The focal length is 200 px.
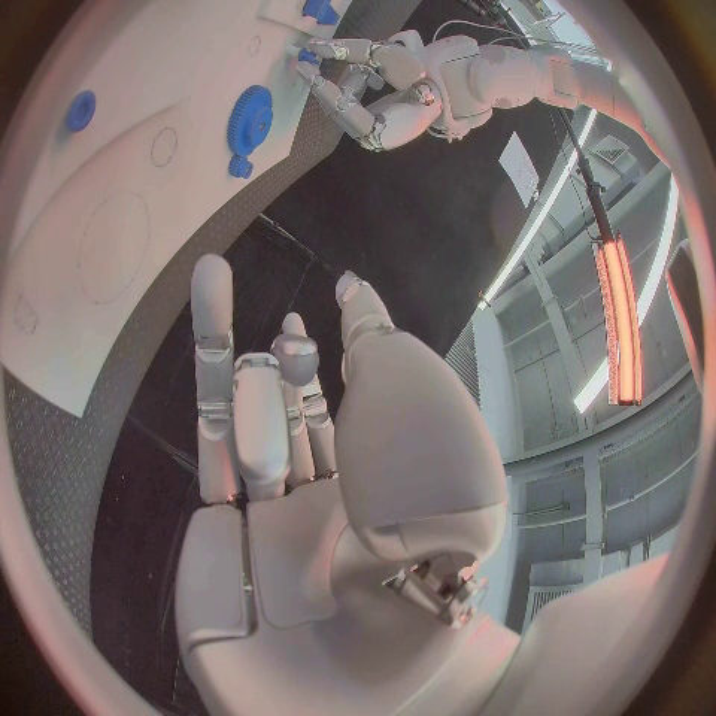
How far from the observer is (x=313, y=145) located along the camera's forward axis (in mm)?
364

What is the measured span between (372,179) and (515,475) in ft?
7.383

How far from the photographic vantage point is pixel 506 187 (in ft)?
2.243

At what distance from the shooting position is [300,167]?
1.225 feet

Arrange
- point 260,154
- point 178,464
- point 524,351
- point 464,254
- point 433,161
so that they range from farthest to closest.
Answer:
point 524,351 → point 464,254 → point 433,161 → point 178,464 → point 260,154

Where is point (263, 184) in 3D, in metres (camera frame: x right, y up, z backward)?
(-0.138, 0.219, -0.253)

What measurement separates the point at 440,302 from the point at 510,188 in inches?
25.17

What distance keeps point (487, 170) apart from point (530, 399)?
2.580 metres

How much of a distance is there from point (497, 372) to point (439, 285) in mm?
1756

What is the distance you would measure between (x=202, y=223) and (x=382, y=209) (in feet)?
2.710

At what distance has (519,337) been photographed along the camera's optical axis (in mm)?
2305

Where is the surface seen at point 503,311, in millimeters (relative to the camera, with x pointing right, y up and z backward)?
(2384, 588, -2575)

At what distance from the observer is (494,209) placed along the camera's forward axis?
0.746 meters

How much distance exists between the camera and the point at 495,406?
1.781 meters

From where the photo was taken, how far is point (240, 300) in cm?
71.5

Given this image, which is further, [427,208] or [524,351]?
[524,351]

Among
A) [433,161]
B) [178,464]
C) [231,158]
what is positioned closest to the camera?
[231,158]

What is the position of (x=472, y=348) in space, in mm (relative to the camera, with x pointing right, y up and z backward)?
(1227, 78, -1818)

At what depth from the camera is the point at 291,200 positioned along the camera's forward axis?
786 millimetres

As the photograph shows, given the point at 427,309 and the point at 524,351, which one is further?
the point at 524,351

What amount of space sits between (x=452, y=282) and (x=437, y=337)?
267 mm

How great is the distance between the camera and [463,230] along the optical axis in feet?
2.670
